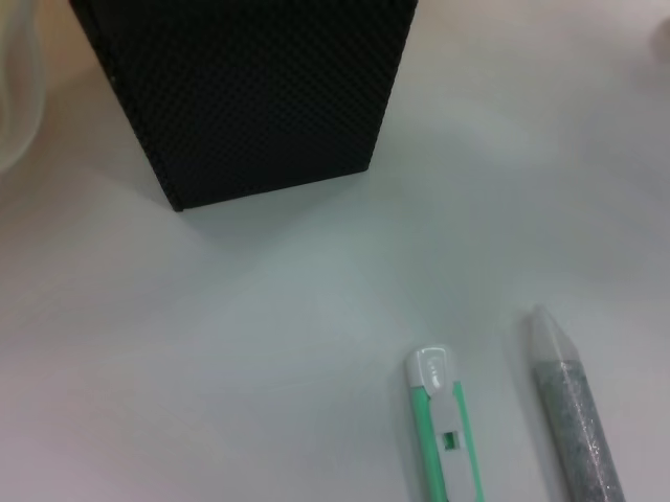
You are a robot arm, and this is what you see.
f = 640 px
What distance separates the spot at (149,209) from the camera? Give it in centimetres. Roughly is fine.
22
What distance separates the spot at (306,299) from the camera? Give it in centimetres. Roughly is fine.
21
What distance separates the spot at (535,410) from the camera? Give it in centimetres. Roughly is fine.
20
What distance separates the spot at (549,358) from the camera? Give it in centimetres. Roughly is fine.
20
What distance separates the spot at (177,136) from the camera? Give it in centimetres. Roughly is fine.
17
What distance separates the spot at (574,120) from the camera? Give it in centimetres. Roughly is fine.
24
